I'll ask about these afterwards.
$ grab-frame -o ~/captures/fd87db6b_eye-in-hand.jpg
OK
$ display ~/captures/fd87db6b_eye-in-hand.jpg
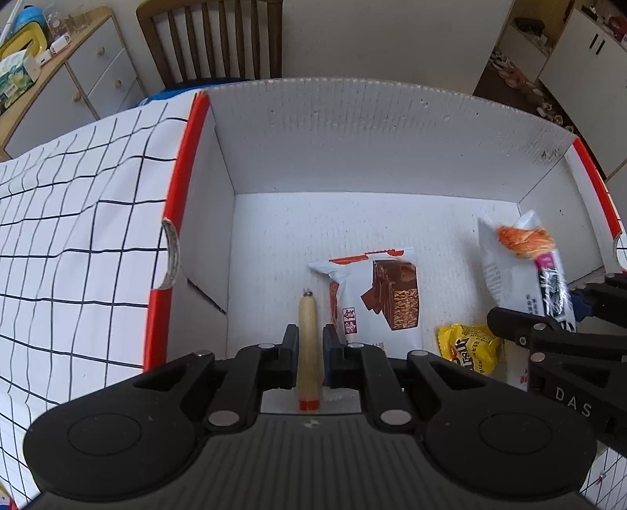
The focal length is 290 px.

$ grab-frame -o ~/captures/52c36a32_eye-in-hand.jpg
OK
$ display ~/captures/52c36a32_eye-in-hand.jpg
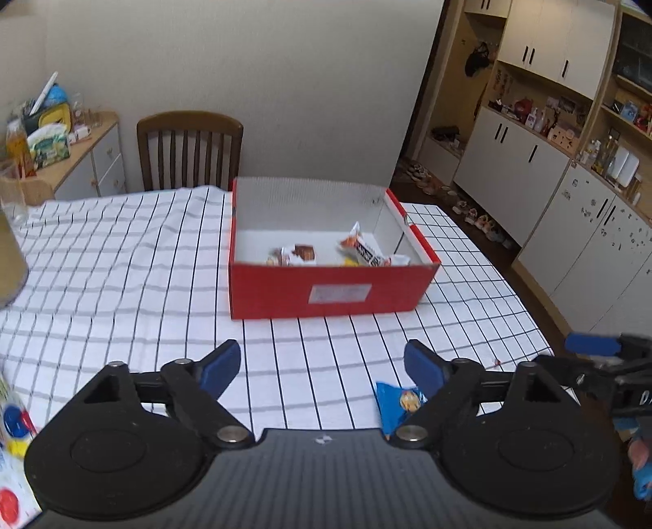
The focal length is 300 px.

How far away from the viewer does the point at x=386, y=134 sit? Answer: The camera is 127.0cm from the point at x=386, y=134.
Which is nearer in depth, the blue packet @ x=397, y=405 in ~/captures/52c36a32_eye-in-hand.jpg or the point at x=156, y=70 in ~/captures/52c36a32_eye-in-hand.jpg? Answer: Looks like the blue packet @ x=397, y=405 in ~/captures/52c36a32_eye-in-hand.jpg.
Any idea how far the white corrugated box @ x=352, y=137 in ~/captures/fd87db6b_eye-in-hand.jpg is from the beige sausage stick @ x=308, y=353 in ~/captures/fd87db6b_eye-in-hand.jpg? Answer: Approximately 13.8cm.
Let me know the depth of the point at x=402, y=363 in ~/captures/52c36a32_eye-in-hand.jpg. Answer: Roughly 38.3cm.
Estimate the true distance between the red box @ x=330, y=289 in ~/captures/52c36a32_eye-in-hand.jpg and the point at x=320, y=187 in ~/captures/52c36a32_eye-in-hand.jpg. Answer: 20.9cm
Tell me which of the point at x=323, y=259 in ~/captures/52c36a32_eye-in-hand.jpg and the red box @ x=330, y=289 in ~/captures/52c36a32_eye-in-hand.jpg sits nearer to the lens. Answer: The red box @ x=330, y=289 in ~/captures/52c36a32_eye-in-hand.jpg.
